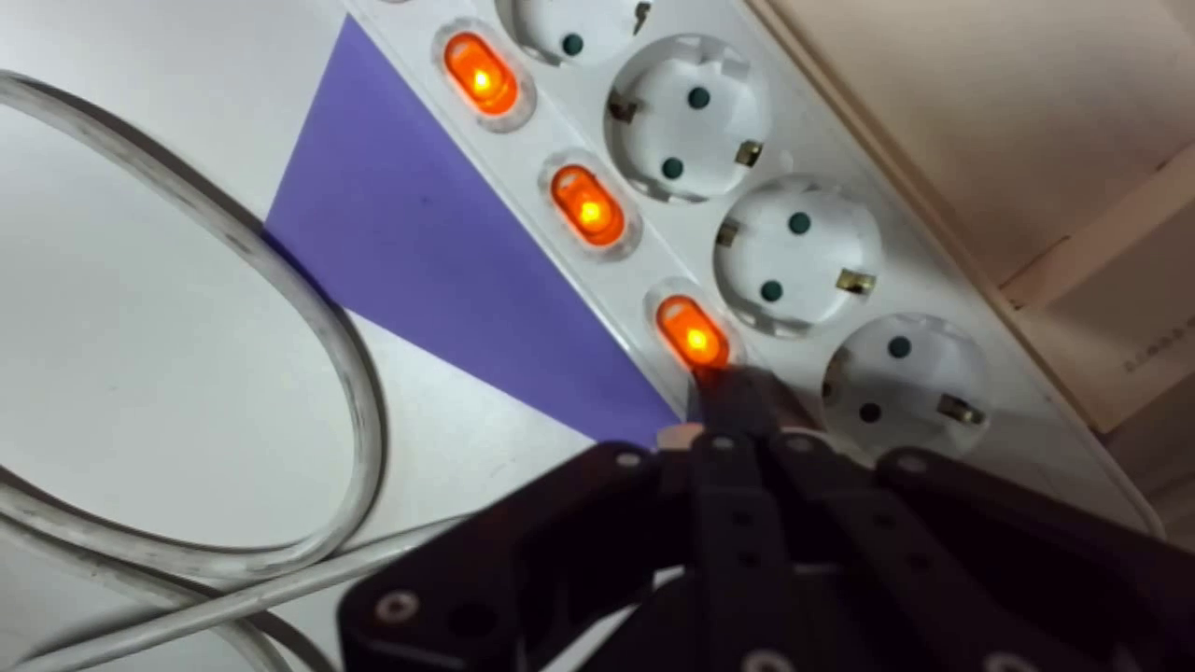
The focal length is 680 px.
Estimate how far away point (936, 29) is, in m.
0.184
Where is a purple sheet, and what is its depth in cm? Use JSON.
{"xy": [412, 205], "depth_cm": 21.5}
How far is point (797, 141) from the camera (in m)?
0.161
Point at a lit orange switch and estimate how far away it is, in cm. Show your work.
Pixel: (693, 328)
Edge pixels: (673, 351), (711, 318)
Size in the image = sqrt((711 - 673)^2 + (351 - 318)^2) = 50 px
Real size ≈ 1.2 cm
Depth = focal length * real size / size in the image = 680 * 1.2 / 50 = 16.3 cm
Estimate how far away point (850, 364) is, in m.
0.178
